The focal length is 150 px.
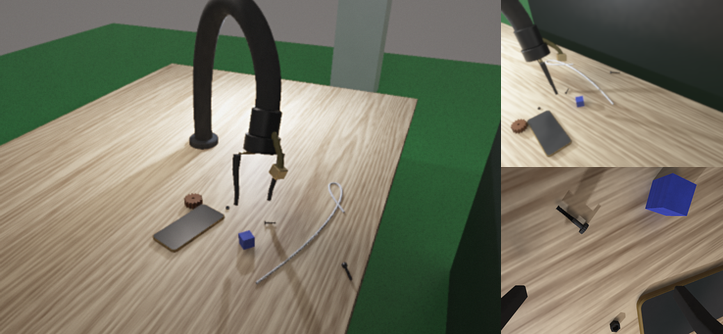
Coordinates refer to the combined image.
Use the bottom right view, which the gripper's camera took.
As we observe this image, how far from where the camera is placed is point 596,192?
0.390 feet

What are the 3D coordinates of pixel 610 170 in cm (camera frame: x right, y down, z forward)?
(-0.2, -6.5, 11.9)

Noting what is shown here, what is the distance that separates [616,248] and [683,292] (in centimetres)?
6.8

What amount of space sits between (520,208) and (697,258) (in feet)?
0.605

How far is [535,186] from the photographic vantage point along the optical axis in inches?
4.11

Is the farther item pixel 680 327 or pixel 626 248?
pixel 680 327

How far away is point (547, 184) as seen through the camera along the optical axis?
0.107 metres

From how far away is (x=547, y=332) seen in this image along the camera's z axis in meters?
0.132

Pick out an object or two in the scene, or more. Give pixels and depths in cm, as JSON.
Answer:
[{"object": "nut", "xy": [615, 328], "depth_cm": 15.3}, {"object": "bolt", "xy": [574, 220], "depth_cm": 11.2}, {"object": "phone", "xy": [667, 312], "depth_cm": 16.5}, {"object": "block", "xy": [671, 195], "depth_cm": 11.3}]

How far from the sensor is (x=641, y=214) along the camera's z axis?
5.39 inches

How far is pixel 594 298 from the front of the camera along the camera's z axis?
140mm

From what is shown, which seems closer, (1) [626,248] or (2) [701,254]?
(1) [626,248]

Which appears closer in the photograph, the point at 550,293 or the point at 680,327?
the point at 550,293

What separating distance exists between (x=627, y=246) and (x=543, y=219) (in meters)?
0.075

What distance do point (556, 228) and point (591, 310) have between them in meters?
0.083

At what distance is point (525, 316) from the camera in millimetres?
122

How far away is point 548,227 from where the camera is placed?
11.3 cm

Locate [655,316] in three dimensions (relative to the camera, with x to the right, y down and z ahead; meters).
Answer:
(0.048, 0.072, 0.160)
